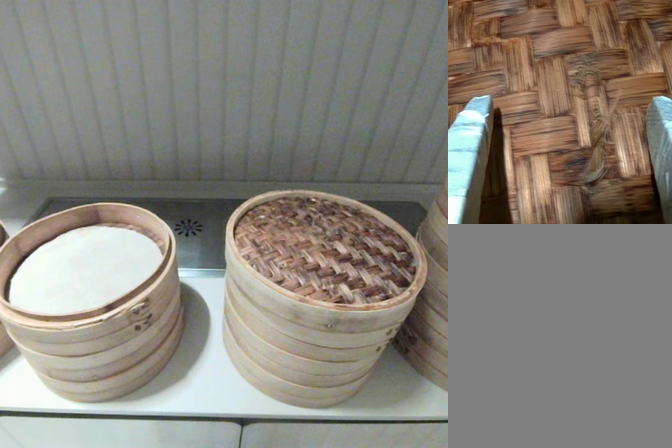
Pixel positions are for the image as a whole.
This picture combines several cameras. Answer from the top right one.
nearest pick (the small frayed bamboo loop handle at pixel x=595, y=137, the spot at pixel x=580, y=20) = small frayed bamboo loop handle at pixel x=595, y=137
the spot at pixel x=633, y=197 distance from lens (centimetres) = 12.8
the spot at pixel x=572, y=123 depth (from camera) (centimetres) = 14.1
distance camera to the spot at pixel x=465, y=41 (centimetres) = 16.0
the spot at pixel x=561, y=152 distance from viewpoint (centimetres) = 13.6
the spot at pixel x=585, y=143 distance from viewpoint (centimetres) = 13.7
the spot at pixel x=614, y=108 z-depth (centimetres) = 14.2
